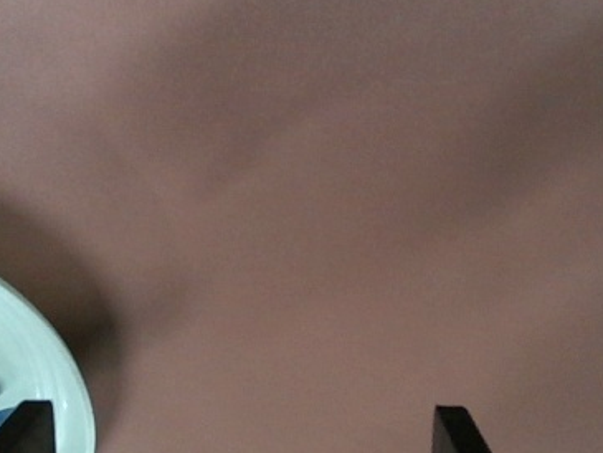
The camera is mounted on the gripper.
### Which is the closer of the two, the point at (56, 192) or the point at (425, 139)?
the point at (56, 192)

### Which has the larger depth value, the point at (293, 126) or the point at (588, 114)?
the point at (588, 114)

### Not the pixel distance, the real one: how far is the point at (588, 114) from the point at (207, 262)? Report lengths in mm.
173 mm

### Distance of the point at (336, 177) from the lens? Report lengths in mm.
253 mm

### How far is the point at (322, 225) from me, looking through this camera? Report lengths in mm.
262 mm

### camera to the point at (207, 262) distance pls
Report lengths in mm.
255 mm

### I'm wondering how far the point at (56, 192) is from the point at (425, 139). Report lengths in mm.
141 mm

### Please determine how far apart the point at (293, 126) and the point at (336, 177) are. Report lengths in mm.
29 mm

